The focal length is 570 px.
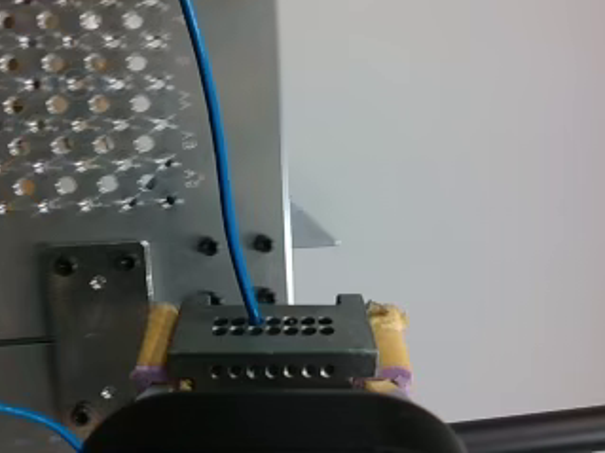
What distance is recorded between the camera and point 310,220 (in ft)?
1.082

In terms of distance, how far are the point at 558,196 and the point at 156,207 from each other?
251mm

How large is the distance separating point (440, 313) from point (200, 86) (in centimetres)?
20.6

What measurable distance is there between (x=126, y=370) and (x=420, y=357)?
0.614ft

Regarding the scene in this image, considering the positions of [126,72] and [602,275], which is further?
[602,275]

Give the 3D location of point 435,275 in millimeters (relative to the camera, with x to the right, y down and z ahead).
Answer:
(83, 31, 365)

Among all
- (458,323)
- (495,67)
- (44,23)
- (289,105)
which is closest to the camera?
(44,23)

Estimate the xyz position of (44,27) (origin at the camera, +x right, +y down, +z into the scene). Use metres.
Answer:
(-0.124, -0.096, 0.273)

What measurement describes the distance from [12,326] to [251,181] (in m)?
0.144

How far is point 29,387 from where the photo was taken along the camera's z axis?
289mm

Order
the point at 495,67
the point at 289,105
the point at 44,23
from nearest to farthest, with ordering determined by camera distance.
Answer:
the point at 44,23
the point at 289,105
the point at 495,67

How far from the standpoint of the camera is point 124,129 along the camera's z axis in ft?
0.938

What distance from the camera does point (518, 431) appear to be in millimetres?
393

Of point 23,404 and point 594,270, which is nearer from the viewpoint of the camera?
point 23,404

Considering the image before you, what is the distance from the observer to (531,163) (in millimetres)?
366

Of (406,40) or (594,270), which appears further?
(594,270)

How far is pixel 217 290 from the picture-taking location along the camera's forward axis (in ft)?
1.000

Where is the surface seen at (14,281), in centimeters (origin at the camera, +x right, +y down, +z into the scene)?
(-14.6, 2.8, 28.2)

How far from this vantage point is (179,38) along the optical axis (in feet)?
0.940

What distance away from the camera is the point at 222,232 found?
0.302 m

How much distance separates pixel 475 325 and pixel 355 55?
0.613ft

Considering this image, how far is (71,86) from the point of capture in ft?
0.913

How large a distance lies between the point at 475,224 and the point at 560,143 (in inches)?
2.86
